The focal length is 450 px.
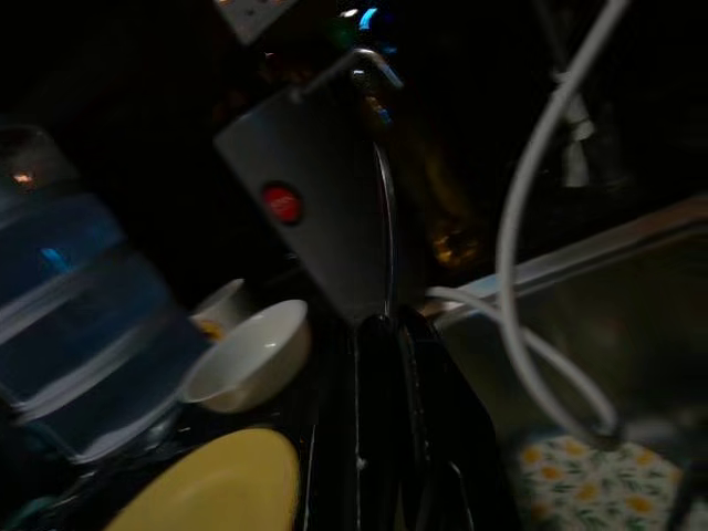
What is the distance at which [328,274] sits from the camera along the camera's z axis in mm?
453

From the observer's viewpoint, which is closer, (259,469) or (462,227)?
(259,469)

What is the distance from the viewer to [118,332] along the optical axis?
55.6cm

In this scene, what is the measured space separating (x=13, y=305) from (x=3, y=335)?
36mm

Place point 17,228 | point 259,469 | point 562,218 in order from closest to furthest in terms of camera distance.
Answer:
point 259,469 < point 562,218 < point 17,228

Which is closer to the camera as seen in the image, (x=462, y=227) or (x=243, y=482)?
(x=243, y=482)

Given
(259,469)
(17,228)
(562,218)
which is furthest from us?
(17,228)

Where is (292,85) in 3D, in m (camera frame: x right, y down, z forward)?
(-0.052, -0.148, 0.388)

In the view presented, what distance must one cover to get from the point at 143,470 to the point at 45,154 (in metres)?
0.410

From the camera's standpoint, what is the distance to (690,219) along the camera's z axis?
348 mm

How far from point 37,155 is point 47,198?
0.062 meters

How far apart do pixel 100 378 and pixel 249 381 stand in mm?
243

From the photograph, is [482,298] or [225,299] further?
[225,299]

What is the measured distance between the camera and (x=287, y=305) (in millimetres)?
511

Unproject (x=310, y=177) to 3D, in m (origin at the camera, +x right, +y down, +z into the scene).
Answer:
(-0.038, -0.071, 0.407)

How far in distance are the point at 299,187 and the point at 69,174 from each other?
0.369 m

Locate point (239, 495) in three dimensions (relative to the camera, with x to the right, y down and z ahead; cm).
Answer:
(-8.4, 18.0, 32.7)

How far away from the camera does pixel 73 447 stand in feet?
1.858

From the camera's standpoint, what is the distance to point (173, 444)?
1.573ft

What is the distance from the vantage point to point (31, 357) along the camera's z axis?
0.523 meters

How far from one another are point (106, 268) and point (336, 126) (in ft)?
1.182

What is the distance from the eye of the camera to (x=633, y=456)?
0.403m

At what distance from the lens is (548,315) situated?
403 mm
